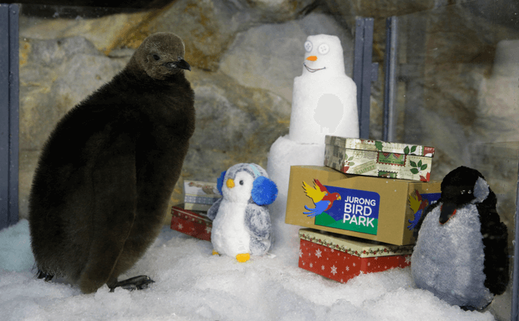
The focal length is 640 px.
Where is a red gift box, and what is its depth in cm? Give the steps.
Position in the image: (348, 255)
Opposite edges: (299, 252), (410, 260)
Size in the image = √((410 − 299)² + (260 − 252)²) = 111 px
Real size ≈ 32.5 cm
Depth = focal length × real size ÷ size in the image = 640 × 32.5 ÷ 111 = 187.4 cm
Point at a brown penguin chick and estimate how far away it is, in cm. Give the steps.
Position in the image: (112, 169)
Opposite edges: (66, 276), (173, 35)
Size in the image = √((173 − 66)² + (276 − 35)²) = 264 px
Real size ≈ 70.5 cm
Depth = focal length × real size ÷ size in the image = 640 × 70.5 ÷ 264 = 170.9 cm
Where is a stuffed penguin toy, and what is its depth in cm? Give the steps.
Position in the image: (462, 244)
Opposite edges: (462, 307), (463, 166)
Size in the image = √((463 − 462)² + (307 − 166)²) = 141 px
Real size ≈ 35.9 cm
Depth = focal length × real size ÷ size in the image = 640 × 35.9 ÷ 141 = 163.0 cm
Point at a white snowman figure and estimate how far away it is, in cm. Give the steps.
Position in the image: (311, 124)
Opposite edges: (274, 253), (336, 36)
Size in the image = √((336 − 274)² + (253 − 36)²) = 226 px
Real size ≈ 76.1 cm
Depth = focal length × real size ÷ size in the image = 640 × 76.1 ÷ 226 = 215.5 cm
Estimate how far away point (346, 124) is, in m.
2.174
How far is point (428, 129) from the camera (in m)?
2.239
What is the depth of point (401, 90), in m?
2.412
